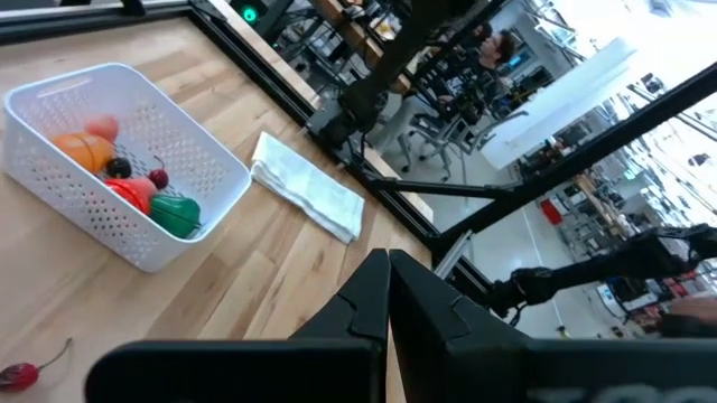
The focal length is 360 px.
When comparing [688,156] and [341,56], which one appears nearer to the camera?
[341,56]

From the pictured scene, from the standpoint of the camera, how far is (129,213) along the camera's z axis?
0.315 metres

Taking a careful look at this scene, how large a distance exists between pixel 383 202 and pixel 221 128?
38.9 centimetres

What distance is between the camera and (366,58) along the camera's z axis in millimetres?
1687

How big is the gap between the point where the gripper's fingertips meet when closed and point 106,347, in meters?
0.327

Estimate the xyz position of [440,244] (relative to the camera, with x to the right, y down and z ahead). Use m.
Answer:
(0.189, 0.094, 0.860)

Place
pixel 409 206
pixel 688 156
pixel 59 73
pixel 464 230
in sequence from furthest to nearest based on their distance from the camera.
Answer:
pixel 688 156 → pixel 409 206 → pixel 464 230 → pixel 59 73

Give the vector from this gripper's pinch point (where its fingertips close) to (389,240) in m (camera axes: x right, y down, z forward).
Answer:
(0.049, 0.055, 0.654)

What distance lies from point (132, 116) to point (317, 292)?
0.329m

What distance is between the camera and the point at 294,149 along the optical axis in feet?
2.294

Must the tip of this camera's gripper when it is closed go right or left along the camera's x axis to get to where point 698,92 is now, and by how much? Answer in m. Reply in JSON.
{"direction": "right", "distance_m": 0.523}

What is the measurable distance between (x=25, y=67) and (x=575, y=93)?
4.753 metres

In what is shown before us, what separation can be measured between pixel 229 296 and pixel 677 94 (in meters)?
0.742

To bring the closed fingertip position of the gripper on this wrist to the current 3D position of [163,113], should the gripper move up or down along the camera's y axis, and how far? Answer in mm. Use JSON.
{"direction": "up", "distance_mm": 125}

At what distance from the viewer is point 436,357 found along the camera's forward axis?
63 millimetres

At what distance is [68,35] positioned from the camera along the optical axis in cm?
47.1

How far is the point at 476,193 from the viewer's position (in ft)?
2.540

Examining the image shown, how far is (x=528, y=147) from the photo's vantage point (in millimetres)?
4508

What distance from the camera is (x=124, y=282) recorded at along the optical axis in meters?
0.354

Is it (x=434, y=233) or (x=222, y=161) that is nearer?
(x=222, y=161)

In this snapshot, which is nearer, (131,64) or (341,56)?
(131,64)

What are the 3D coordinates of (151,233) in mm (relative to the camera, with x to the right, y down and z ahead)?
(-189, 26, 326)

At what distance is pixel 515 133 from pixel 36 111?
4787 mm

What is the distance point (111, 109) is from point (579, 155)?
29.20 inches

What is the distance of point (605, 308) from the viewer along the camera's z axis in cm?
491.7

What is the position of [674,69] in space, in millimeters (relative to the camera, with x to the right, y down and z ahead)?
(3244, -1394, 3710)

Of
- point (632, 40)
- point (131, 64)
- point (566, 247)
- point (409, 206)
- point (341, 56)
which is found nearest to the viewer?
point (131, 64)
